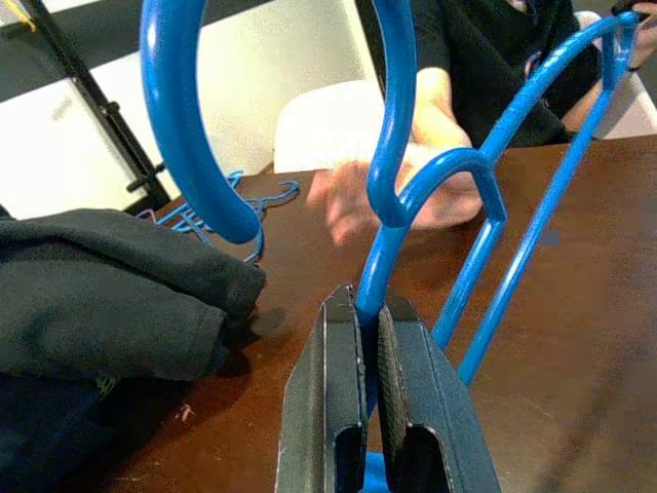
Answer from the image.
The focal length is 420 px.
(1) For the log: distance between the surface at <179, 83> and the surface at <35, 306>? Use centimetres. Reply in plain English.
Solution: Roughly 28.8 cm in a straight line.
(2) What's the z-distance of the surface at <613, 319> from the camera? Use centimetres. Reply in plain English.
Solution: 27.2 cm or so.
(3) What is the depth value of the surface at <35, 306>? Use centimetres. Reply in plain English.
Solution: About 28.1 cm from the camera.
(4) Which object, the surface at <121, 242> or the surface at <343, 372>, has more distance to the camera? Reply in plain English.
Solution: The surface at <121, 242> is farther.
(5) Answer this for the image: the surface at <638, 238> closer to the camera than the surface at <179, 83>?
Solution: no
(6) camera to the surface at <324, 400> distance pls
Use centimetres. Reply in plain English.
Solution: Approximately 7.0 cm.
(7) Estimate, in the real 3D scene, the distance from the surface at <324, 400> to the surface at <638, 238>. Use centimetres. Reply in plain English.
Solution: approx 35.3 cm
